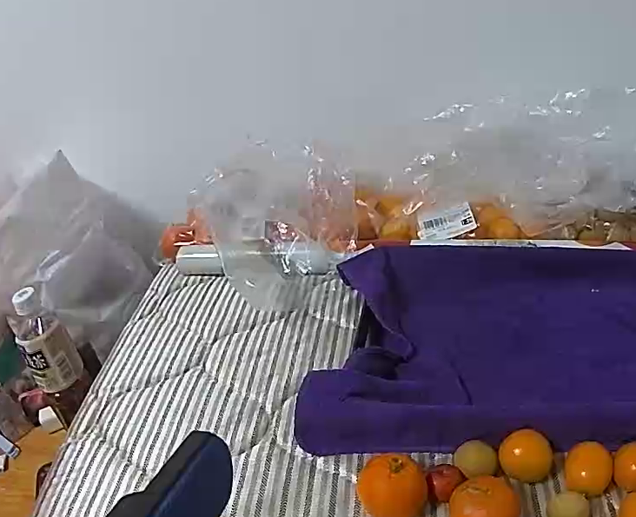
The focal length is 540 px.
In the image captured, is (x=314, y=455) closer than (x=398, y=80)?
Yes

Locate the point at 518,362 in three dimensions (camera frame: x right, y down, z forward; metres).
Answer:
(0.152, 0.081, 0.384)

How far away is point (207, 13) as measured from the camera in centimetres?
58.3

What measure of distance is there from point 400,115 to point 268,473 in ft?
1.391

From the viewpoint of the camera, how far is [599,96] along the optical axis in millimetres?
483

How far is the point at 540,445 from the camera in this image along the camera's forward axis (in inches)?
11.40

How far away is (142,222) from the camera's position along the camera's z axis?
73.6 cm

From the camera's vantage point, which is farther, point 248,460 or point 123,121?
point 123,121

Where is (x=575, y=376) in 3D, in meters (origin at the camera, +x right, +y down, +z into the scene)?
(0.191, 0.090, 0.361)

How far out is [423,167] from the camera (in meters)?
0.556

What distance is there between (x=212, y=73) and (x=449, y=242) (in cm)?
35.2

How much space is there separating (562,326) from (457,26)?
35.1cm

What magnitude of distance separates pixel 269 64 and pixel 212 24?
89 millimetres

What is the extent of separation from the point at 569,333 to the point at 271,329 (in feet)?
0.848

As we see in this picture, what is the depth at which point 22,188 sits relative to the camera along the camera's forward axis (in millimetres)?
547

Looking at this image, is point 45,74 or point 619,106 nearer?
point 619,106

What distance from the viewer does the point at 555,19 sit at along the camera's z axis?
20.40 inches

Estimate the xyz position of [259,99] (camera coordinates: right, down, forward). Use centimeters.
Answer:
(-7.7, -18.9, 62.6)

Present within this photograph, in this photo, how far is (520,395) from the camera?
35.4 cm

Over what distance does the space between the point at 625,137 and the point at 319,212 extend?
0.333 m

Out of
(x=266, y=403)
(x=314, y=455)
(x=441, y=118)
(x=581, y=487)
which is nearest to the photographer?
(x=581, y=487)

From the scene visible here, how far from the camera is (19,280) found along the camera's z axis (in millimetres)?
583

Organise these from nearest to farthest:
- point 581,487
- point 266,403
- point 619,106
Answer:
point 581,487 < point 266,403 < point 619,106
